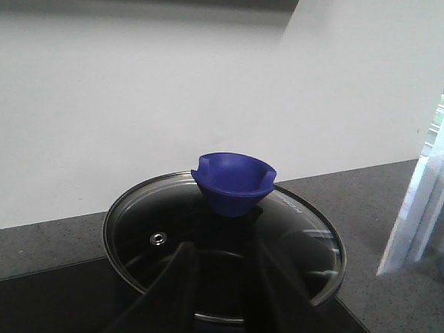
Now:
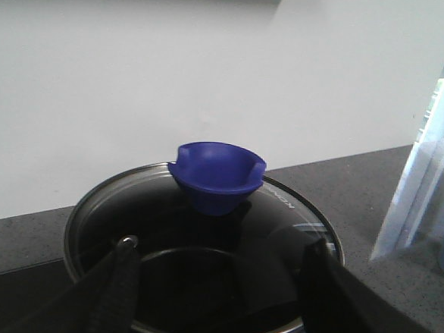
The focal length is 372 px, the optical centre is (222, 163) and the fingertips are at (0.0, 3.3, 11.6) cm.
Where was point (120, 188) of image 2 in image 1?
[147, 193]
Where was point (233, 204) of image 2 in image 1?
[248, 206]
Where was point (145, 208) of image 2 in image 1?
[170, 211]
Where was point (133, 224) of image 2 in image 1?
[161, 224]
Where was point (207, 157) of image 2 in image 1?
[225, 165]
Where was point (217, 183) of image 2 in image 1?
[234, 187]
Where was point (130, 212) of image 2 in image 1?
[157, 214]
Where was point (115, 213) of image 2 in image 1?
[143, 215]
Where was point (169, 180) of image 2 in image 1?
[190, 187]
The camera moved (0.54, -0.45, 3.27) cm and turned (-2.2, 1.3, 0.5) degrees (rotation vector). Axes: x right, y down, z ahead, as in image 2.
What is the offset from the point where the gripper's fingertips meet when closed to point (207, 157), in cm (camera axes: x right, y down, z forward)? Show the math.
Match in image 1: (225, 165)
Lens distortion: small, but there's too little parallax to triangulate reliably
Depth by eye ~ 23.7 cm
Right of the camera = (x - centre x) * depth / focal length = (207 - 222) * 23.7 / 372 = -1.0 cm
Down from the camera = (y - centre y) * depth / focal length = (157 - 163) * 23.7 / 372 = -0.4 cm
Offset = (right, down, depth) - fingertips = (-1.0, -0.4, 23.7) - (0.0, 3.3, 11.6) = (-1.0, -3.7, 12.1) cm
Would closing now pinch that exact spot? no
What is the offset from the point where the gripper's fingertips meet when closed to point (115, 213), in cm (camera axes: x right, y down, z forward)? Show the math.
Match in image 1: (143, 215)
Lens distortion: small
Without the rotation = (143, 215) rotated by (2.2, -1.3, -0.5) degrees = (135, 201)
Disparity in x = 135 - 115 = 20 px
Pixels from centre = 135 - 222 = -87 px
Depth = (focal length * move right - pixels from centre * move ahead) / disparity = (372 * 0.54 - (-87) * 3.27) / 20 = (200.88 - (-284.49)) / 20 = 485.37 / 20 = 24.3 cm
Right of the camera = (x - centre x) * depth / focal length = (115 - 222) * 24.3 / 372 = -7.0 cm
Down from the camera = (y - centre y) * depth / focal length = (213 - 163) * 24.3 / 372 = 3.3 cm
Offset = (right, down, depth) - fingertips = (-7.0, 3.3, 24.3) - (0.0, 3.3, 11.6) = (-7.0, 0.0, 12.7) cm
Would closing now pinch that exact spot? no
